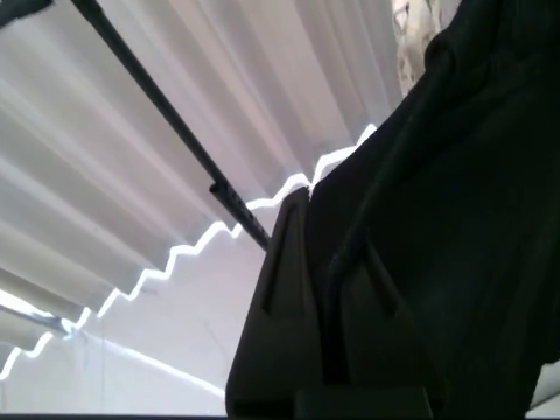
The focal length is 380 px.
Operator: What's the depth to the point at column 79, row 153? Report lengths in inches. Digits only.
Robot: 46.2
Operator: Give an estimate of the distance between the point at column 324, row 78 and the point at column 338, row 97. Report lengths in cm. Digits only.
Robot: 10.2
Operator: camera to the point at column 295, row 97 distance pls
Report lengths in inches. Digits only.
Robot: 51.7
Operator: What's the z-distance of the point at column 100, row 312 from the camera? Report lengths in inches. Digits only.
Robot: 63.7
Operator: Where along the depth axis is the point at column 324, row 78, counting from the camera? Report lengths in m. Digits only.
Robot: 1.305
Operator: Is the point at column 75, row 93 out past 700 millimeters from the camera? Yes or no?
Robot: Yes
